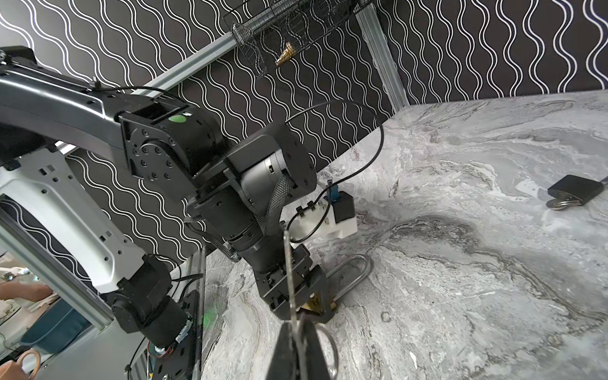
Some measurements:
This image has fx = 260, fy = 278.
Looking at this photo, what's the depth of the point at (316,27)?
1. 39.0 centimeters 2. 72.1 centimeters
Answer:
2. 72.1 centimeters
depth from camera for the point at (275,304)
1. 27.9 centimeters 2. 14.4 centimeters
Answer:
1. 27.9 centimeters
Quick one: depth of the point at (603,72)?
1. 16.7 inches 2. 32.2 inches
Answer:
1. 16.7 inches
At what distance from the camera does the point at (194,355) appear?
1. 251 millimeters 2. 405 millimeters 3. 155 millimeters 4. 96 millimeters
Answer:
2. 405 millimeters
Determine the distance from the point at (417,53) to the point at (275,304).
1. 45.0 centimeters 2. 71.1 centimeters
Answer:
2. 71.1 centimeters
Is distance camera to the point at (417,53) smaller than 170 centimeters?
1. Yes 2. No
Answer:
1. Yes
